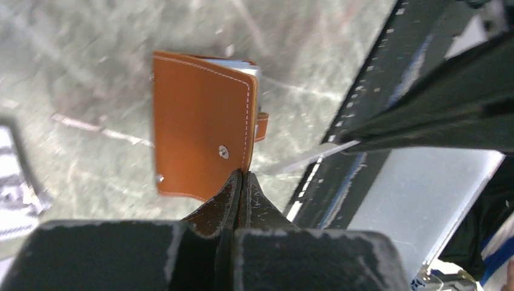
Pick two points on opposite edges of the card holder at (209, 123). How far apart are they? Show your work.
Real span: about 8.4 cm
Edges: (154, 126), (267, 126)
Span in the image = 267 - 154 = 113 px
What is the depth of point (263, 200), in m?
0.099
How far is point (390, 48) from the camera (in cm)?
27.3
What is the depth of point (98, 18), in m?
0.147
